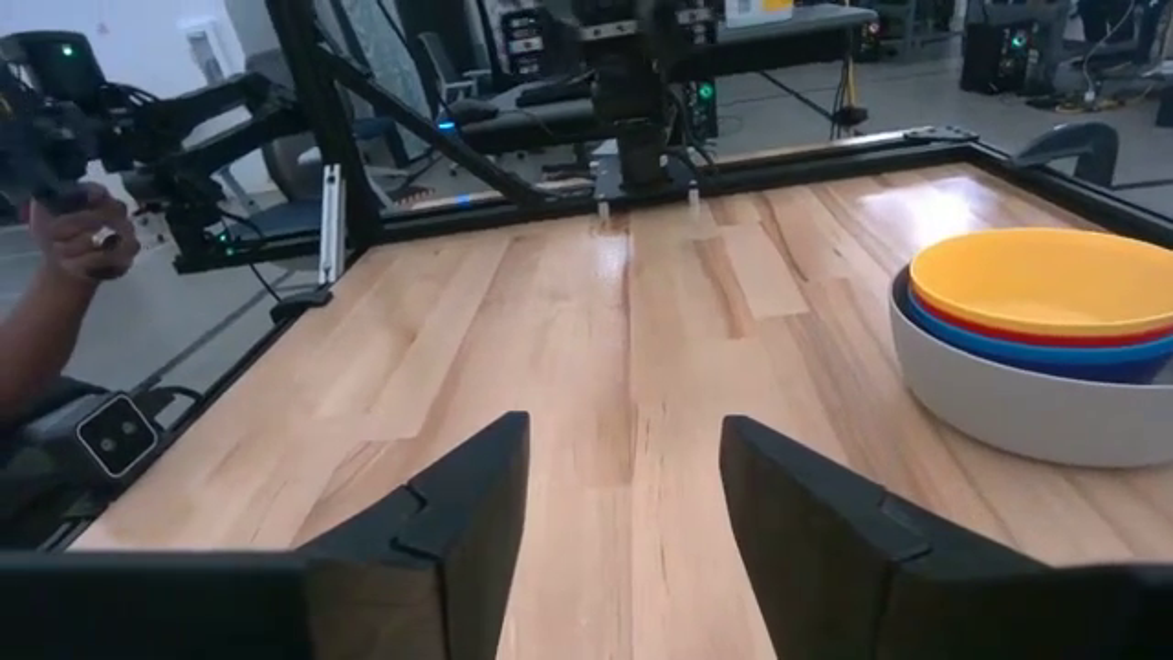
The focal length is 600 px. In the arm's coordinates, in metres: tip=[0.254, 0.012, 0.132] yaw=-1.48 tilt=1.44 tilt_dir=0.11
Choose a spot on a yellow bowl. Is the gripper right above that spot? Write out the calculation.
Yellow bowl: pixel (1045, 281)
Where the gripper would land: below the image
Error right in the image ≈ 0.242 m
Error up in the image ≈ 0.228 m
Image right, in the arm's axes = (cos(yaw), sin(yaw)) = (cos(-1.48), sin(-1.48)) = (0.091, -0.996)
Image up, in the arm's axes = (-sin(yaw), cos(yaw)) = (0.996, 0.091)
Move = error right · image right + error up · image up = 0.242 · (0.091, -0.996) + 0.228 · (0.996, 0.091) = (0.249, -0.220) m
New position = tip + move = (0.254, 0.012) + (0.249, -0.220) = (0.503, -0.208) m
Distance to move = √(0.249² + (-0.220)²) = 0.332 m
Lined up (within 0.02 m)? 0.332 ≥ 0.02, so no
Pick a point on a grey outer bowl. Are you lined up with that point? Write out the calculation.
Grey outer bowl: pixel (1027, 393)
Where the gripper would land: below the image
Error right in the image ≈ 0.172 m
Error up in the image ≈ 0.132 m
Image right, in the arm's axes = (cos(yaw), sin(yaw)) = (cos(-1.48), sin(-1.48)) = (0.091, -0.996)
Image up, in the arm's axes = (-sin(yaw), cos(yaw)) = (0.996, 0.091)
Move = error right · image right + error up · image up = 0.172 · (0.091, -0.996) + 0.132 · (0.996, 0.091) = (0.147, -0.159) m
New position = tip + move = (0.254, 0.012) + (0.147, -0.159) = (0.401, -0.147) m
Distance to move = √(0.147² + (-0.159)²) = 0.217 m
Lined up (within 0.02 m)? 0.217 ≥ 0.02, so no
